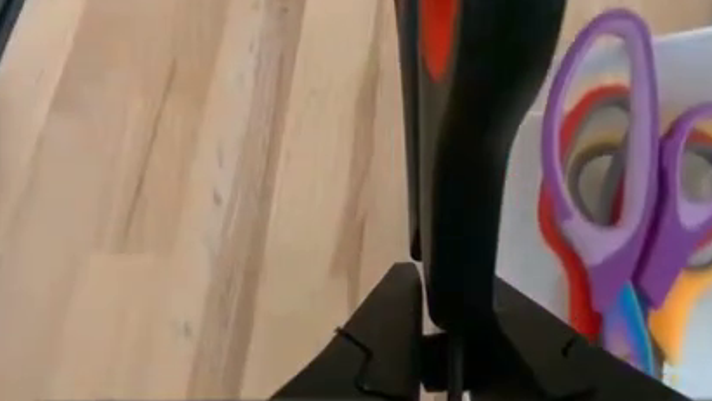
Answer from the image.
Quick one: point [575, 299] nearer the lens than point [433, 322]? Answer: Nope.
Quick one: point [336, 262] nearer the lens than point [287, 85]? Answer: Yep.
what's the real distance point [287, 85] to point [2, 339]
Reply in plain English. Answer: Around 18.8 cm, point to point.
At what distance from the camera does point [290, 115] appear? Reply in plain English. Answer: I'd say 29.9 cm.
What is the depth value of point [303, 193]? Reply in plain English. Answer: It's 28.0 cm away.
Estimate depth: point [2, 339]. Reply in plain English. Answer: About 27.6 cm.
